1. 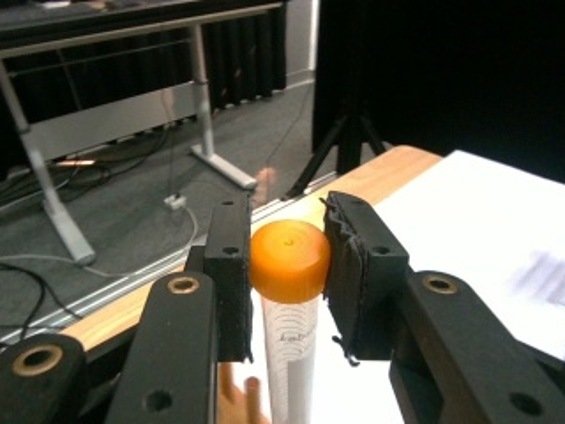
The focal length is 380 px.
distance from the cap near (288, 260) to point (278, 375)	0.035 metres
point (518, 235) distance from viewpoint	0.477 metres
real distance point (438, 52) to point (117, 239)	1.263 metres
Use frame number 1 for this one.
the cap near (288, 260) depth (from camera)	0.089 metres
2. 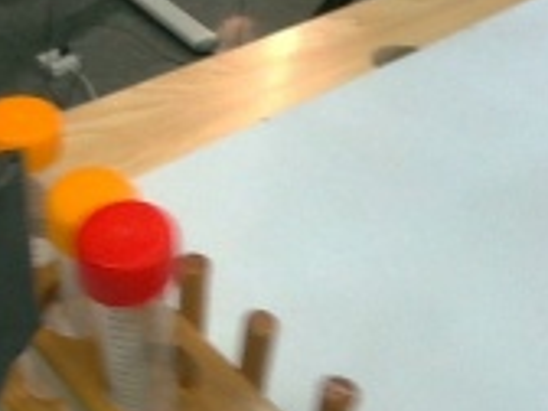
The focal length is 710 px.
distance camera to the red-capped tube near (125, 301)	0.140 metres
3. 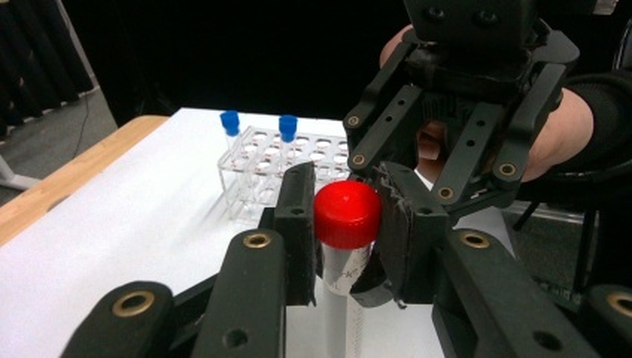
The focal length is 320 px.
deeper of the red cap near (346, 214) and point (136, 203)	point (136, 203)
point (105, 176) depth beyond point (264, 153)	0.094 metres
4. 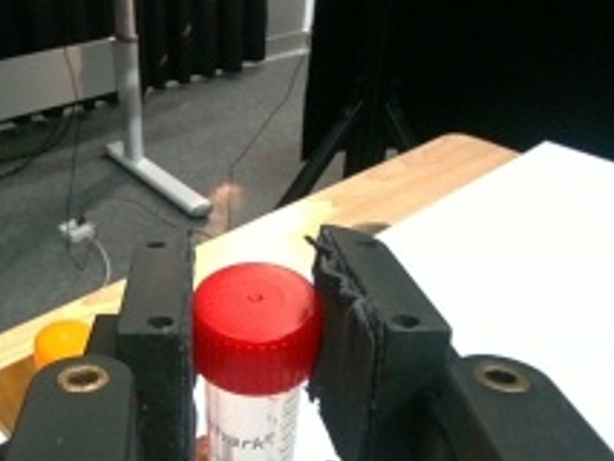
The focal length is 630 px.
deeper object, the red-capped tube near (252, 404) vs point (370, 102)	point (370, 102)
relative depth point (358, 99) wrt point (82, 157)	-0.295 metres
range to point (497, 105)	1.365 metres
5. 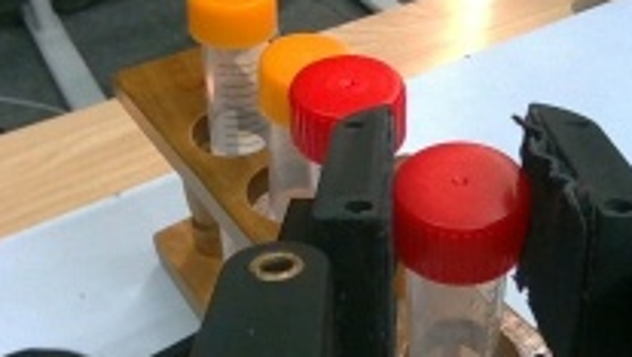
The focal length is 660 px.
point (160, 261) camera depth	0.265 metres
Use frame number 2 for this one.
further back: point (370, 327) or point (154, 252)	point (370, 327)
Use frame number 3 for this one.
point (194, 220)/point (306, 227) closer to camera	point (306, 227)
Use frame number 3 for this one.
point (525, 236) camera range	1.214 metres
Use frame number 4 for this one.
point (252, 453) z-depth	0.094 metres
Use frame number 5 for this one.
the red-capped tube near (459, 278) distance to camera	0.086 metres
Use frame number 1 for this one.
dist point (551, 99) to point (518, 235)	0.685 metres
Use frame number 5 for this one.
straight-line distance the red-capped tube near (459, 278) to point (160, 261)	0.196 metres
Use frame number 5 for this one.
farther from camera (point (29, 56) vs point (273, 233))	point (29, 56)
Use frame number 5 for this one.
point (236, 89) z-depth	0.169 metres
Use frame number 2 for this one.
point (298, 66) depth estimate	0.486 metres
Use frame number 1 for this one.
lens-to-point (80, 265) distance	1.291 metres
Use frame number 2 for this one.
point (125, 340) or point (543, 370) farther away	point (543, 370)
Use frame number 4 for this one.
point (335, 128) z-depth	1.636 metres
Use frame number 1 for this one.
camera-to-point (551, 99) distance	0.972 metres
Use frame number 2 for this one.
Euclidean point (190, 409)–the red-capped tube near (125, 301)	0.039 metres
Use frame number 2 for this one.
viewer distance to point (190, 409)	0.165 metres
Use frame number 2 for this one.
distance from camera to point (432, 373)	0.283 metres
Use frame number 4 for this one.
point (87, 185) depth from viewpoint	1.773 metres
